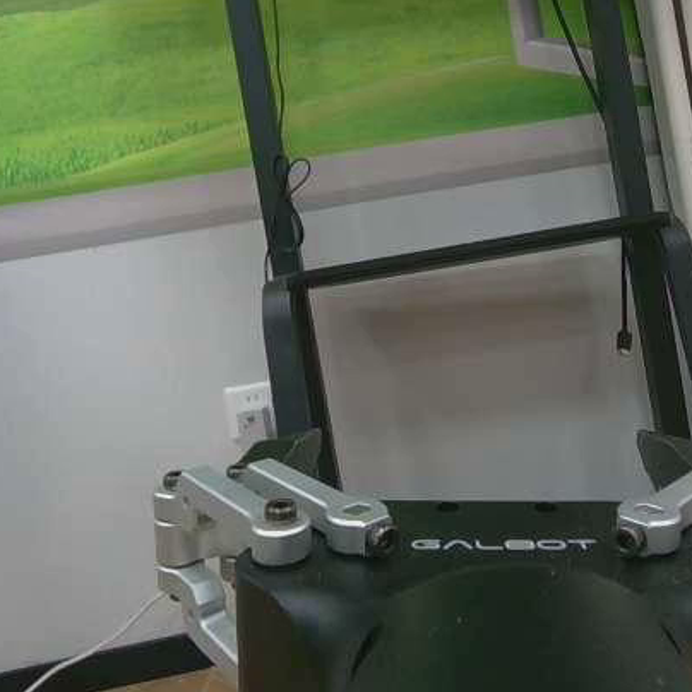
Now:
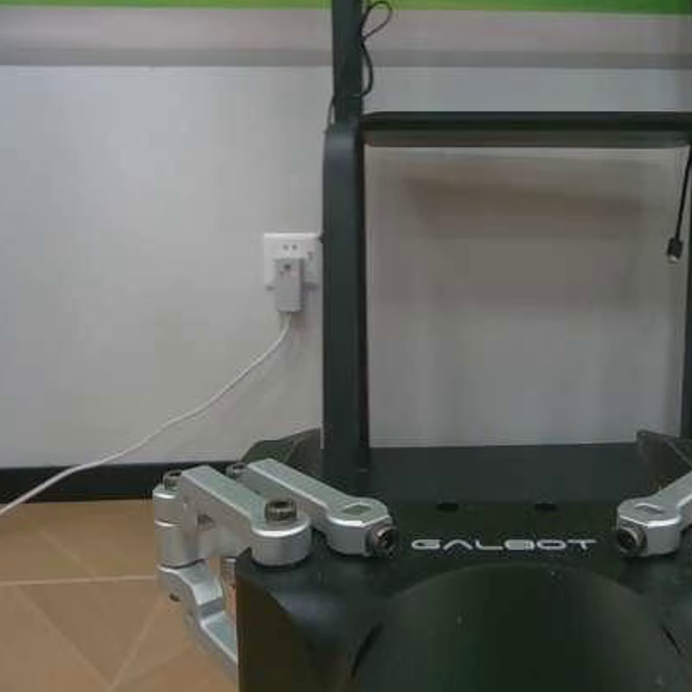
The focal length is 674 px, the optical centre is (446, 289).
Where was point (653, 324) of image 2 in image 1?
[624, 410]
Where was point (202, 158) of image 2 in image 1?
[155, 325]
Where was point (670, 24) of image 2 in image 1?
[581, 124]
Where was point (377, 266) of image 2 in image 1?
[341, 401]
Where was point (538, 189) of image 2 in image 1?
[486, 299]
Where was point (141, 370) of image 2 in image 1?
[120, 546]
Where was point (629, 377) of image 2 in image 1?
[611, 467]
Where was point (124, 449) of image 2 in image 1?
[112, 631]
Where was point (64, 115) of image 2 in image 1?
[15, 307]
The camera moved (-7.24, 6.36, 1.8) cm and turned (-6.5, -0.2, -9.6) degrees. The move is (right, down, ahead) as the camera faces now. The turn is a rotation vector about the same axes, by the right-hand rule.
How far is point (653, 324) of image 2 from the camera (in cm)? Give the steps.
Match in image 1: (624, 410)
Lens distortion: small
With the camera's turn undone = (624, 410) rotated by (6.5, 0.2, 9.6) degrees = (608, 360)
Disparity in x = 608 − 653 = -45 px
Pixels from centre = 608 − 446 = 162 px
Depth = (focal length × move right − pixels from centre × move ahead) ÷ disparity = (674 × (-7.24) − 162 × 1.8) ÷ (-45) = (-4879.76 − 291.6) ÷ (-45) = -5171.36 ÷ (-45) = 114.9 cm
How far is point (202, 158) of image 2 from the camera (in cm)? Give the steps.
Match in image 1: (155, 325)
Lens distortion: small
With the camera's turn undone = (155, 325) rotated by (6.5, 0.2, 9.6) degrees = (161, 200)
Disparity in y = 200 − 158 = 42 px
Pixels from centre = 200 − 289 = -89 px
Depth = (focal length × move down − pixels from centre × move ahead) ÷ disparity = (674 × 6.36 − (-89) × 1.8) ÷ 42 = (4286.64 − (-160.2)) ÷ 42 = 4446.84 ÷ 42 = 105.9 cm
